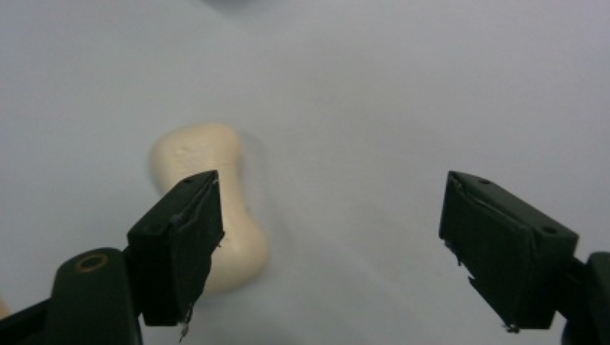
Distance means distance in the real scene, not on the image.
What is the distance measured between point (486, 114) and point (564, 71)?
0.254 ft

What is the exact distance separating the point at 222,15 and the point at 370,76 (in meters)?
0.122

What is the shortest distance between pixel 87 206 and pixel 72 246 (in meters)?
0.024

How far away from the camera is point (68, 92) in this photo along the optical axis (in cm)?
21.0

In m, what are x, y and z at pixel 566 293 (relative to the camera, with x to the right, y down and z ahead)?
(0.055, 0.026, 0.065)

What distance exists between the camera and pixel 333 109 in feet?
0.711

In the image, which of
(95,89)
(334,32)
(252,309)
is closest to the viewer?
(252,309)

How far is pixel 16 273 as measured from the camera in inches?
6.83

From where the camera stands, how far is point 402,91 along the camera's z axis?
0.224 meters

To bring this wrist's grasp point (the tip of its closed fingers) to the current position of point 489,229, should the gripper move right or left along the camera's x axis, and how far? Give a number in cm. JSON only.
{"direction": "right", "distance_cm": 3.6}

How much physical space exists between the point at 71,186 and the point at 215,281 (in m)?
0.116

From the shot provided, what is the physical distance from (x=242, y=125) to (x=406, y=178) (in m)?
0.114

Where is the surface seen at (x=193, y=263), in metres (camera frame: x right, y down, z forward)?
(-0.027, 0.022, 0.076)

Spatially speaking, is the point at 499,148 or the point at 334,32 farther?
the point at 334,32

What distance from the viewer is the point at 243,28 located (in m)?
0.235

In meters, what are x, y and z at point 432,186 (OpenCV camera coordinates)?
(0.083, 0.009, 0.203)

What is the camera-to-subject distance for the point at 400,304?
0.180 meters

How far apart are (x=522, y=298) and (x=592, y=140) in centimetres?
22.0

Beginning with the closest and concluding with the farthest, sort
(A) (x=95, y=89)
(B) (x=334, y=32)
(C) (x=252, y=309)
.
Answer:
(C) (x=252, y=309)
(A) (x=95, y=89)
(B) (x=334, y=32)

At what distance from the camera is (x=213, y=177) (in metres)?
0.093

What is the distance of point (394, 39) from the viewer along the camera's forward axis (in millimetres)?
239

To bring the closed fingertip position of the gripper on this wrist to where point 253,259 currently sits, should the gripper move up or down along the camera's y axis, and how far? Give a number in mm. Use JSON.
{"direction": "down", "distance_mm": 38}

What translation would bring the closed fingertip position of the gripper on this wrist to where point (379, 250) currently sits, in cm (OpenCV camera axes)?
(3.6, 4.1, 7.6)

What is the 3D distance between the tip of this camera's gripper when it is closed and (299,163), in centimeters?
9.3

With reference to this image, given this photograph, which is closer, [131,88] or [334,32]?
[131,88]

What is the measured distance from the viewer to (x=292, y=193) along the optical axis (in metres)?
0.197

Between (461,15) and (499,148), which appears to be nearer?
(499,148)
